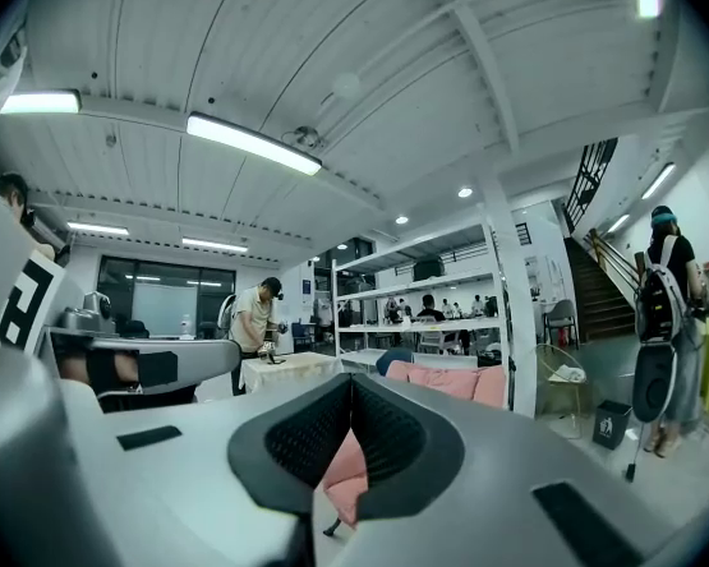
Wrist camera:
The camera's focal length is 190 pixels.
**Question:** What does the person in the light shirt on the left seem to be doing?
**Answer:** Handling something at a covered table

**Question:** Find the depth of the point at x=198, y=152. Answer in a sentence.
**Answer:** The estimated depth of the point at x=198, y=152 from the camera is 1.47 m.

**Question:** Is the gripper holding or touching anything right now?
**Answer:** No, nothing visible

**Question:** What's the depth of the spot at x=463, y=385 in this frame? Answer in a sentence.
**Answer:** From the lens, the spot at x=463, y=385 is about 0.78 m away.

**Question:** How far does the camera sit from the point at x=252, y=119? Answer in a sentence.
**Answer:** Measured from the camera, the point at x=252, y=119 is 1.28 m away.

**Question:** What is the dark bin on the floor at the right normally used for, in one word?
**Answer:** Trash

